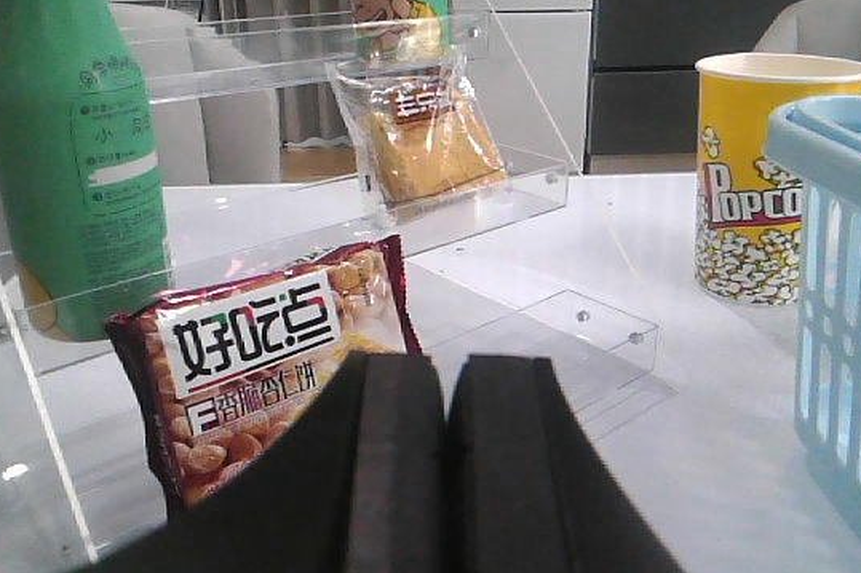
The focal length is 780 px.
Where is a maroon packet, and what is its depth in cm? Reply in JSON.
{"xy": [227, 363], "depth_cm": 33.5}
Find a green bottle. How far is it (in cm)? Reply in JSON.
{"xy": [63, 91], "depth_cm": 31.8}
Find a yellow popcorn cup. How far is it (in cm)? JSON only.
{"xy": [748, 197], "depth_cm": 57.6}
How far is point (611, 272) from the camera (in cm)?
67.8
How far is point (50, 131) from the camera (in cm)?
32.1
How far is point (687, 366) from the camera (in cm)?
52.6
